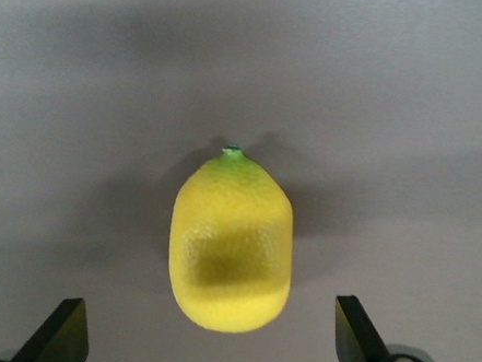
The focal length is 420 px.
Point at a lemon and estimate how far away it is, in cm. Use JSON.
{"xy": [231, 234], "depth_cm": 18.0}
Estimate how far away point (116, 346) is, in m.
0.275
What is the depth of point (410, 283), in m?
0.242
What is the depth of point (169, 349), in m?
0.273
